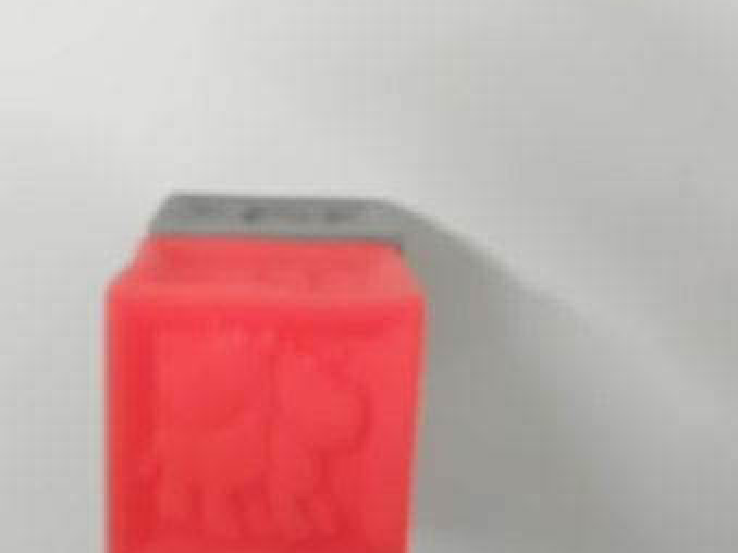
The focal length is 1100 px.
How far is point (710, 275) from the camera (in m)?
0.288
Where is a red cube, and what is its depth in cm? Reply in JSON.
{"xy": [264, 355], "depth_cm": 18.5}
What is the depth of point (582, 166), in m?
0.281
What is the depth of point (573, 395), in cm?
29.7
